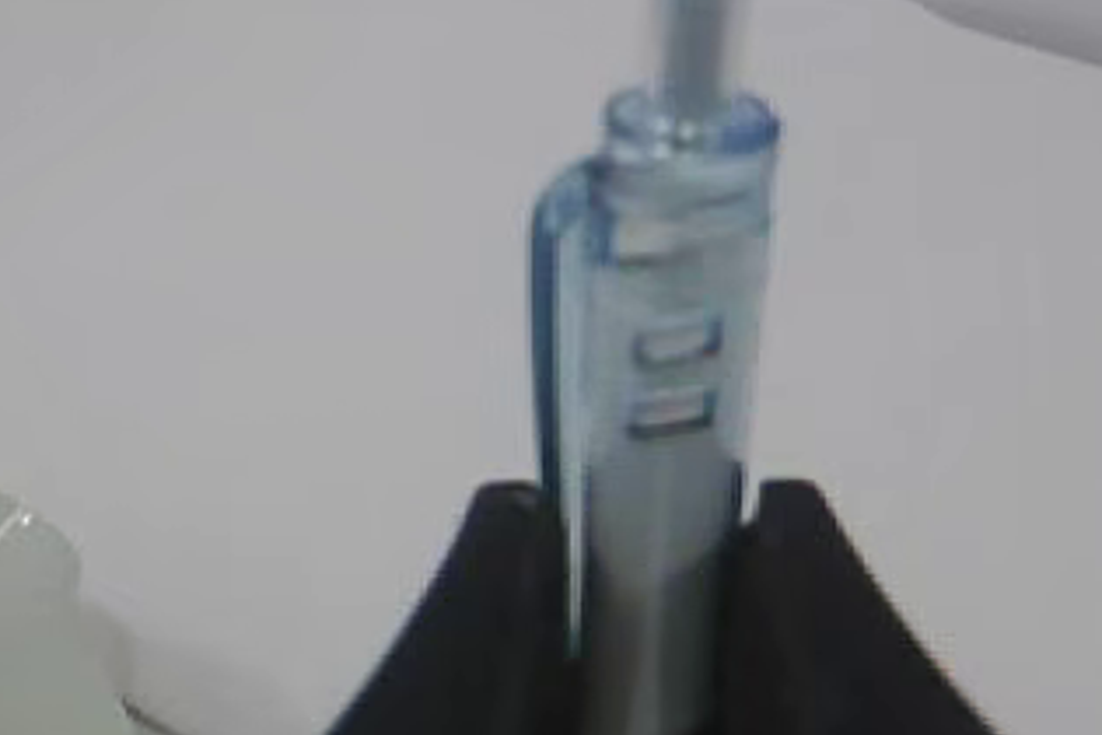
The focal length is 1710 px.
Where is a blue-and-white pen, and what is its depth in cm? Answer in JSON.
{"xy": [652, 239], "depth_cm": 10.3}
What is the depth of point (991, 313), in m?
0.59
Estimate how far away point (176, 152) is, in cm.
63.3
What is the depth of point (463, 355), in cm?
52.2
